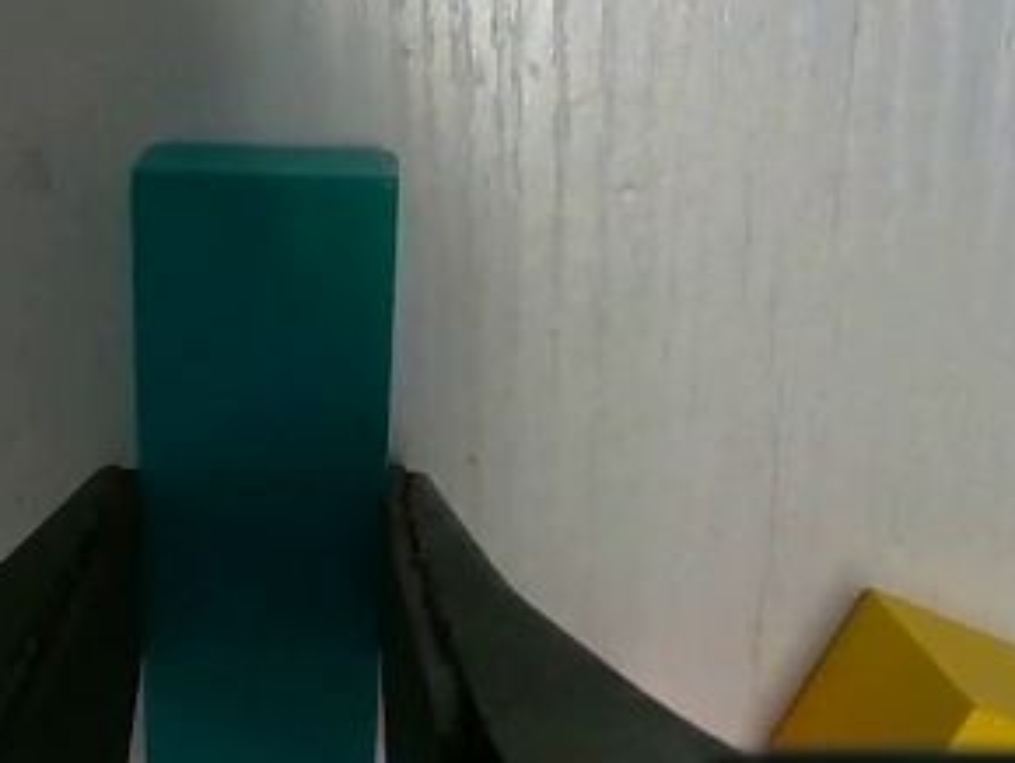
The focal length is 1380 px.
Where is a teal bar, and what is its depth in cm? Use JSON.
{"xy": [264, 243], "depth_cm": 13.0}
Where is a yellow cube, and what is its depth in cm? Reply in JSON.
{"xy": [908, 677], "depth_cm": 15.4}
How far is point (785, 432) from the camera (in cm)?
15.6
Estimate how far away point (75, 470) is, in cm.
14.9
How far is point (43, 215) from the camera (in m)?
0.139
